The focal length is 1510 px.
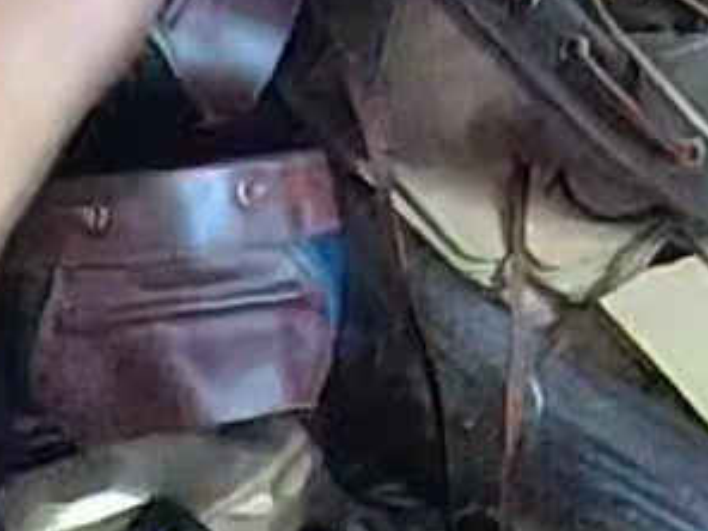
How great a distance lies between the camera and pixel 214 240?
44.0cm

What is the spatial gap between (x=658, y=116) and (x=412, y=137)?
78 mm

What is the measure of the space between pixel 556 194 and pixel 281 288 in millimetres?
97

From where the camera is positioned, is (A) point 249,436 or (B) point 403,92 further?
(A) point 249,436

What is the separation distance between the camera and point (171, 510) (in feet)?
1.78

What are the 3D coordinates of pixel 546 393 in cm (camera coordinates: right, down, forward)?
(6.0, 4.0, 46.9)

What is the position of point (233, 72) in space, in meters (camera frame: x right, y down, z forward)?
(-0.038, -0.061, 0.480)

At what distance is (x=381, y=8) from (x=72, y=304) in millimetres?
130

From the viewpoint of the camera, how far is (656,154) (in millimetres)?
453

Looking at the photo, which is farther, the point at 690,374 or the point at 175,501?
the point at 175,501

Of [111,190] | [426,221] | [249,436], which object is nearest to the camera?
[111,190]

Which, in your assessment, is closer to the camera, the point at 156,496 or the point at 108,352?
the point at 108,352

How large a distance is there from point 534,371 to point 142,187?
135 millimetres

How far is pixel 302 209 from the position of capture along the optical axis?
1.521 feet

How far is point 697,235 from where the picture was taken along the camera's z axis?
46.5 cm

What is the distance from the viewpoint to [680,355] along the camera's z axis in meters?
0.44

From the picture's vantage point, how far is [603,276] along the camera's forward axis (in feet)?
1.54

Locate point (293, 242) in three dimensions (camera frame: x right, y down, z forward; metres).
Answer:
(-0.018, -0.007, 0.459)

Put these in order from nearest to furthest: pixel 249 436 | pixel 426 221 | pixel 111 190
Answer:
pixel 111 190 → pixel 426 221 → pixel 249 436

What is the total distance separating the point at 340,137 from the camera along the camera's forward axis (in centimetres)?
47.9

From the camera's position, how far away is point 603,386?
46.5 cm

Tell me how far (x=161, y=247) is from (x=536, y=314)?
121 millimetres

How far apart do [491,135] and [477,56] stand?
0.02 meters
